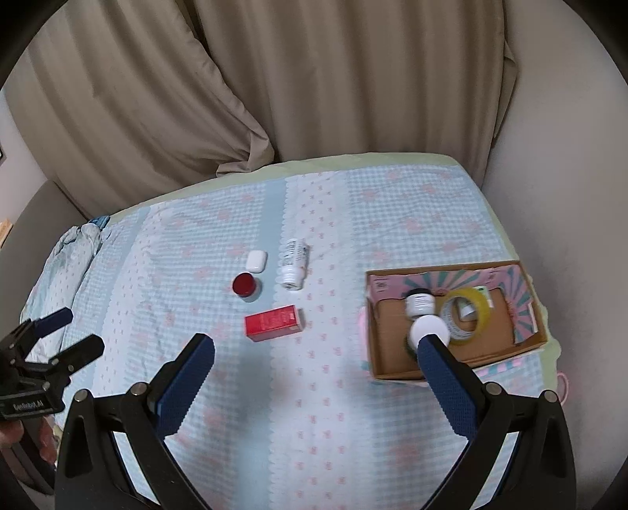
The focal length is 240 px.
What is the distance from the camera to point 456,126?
2.128 feet

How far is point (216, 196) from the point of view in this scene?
73.9 centimetres

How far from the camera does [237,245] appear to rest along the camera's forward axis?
1.985ft

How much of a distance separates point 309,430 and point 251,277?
1.076ft

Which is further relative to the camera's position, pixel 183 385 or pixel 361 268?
pixel 361 268

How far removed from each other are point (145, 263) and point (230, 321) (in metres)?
0.41

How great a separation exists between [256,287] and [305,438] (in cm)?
33.3

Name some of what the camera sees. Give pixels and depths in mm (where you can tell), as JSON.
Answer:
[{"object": "cardboard box", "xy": [463, 359]}, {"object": "red box", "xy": [274, 323], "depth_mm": 436}, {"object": "bed", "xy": [393, 451], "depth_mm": 295}]

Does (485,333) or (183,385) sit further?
(485,333)

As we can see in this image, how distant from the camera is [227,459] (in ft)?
1.05

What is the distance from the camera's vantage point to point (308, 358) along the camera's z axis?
42.3cm

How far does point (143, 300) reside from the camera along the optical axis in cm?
56.3

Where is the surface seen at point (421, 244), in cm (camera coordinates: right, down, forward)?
(24.1, -5.3, 50.6)

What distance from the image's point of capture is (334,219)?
59.3 cm

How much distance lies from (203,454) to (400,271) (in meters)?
0.51

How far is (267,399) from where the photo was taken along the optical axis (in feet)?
1.28

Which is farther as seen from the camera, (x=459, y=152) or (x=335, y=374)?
(x=459, y=152)

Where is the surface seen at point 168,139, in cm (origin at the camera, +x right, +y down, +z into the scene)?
(-56.3, -49.5, 70.8)
